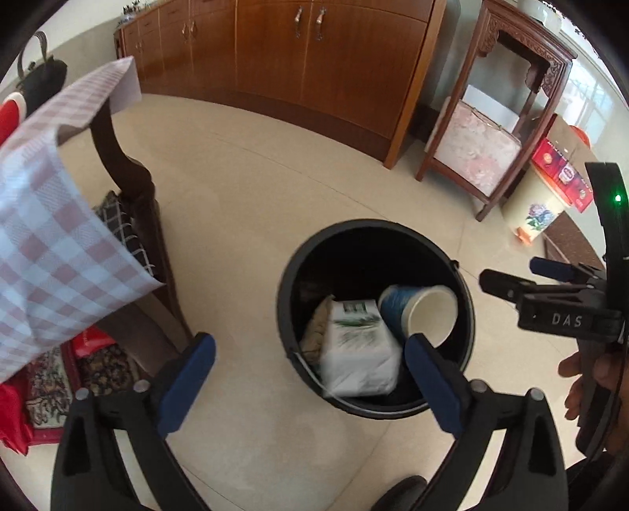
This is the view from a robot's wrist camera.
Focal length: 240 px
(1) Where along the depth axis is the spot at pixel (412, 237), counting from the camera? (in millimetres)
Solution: 302
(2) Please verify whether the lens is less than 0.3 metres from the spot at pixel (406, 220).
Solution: No.
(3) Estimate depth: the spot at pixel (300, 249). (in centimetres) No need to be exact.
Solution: 27
